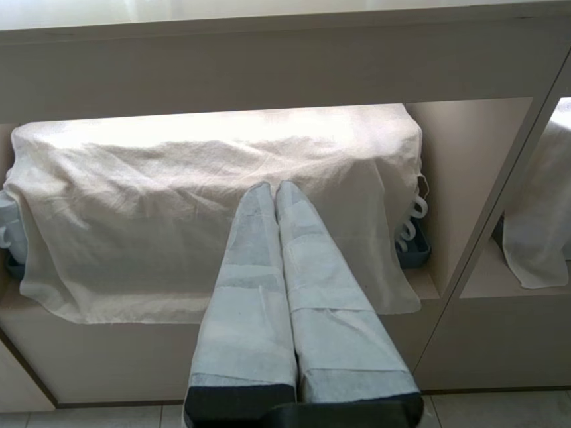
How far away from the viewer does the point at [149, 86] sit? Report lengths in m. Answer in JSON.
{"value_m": 0.466}
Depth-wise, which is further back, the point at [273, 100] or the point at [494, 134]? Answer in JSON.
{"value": "point at [494, 134]"}
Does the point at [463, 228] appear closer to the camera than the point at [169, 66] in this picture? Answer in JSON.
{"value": false}
